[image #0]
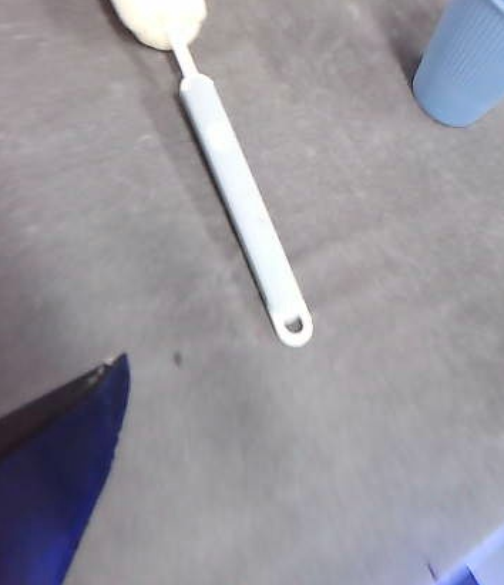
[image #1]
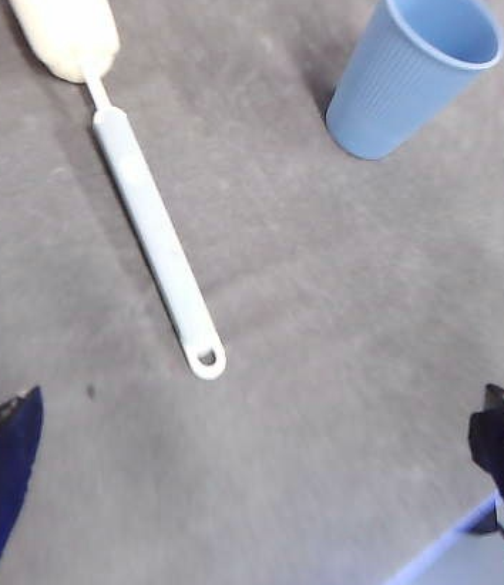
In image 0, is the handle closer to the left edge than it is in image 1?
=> no
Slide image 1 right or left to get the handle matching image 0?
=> right
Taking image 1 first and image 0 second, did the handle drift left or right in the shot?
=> right
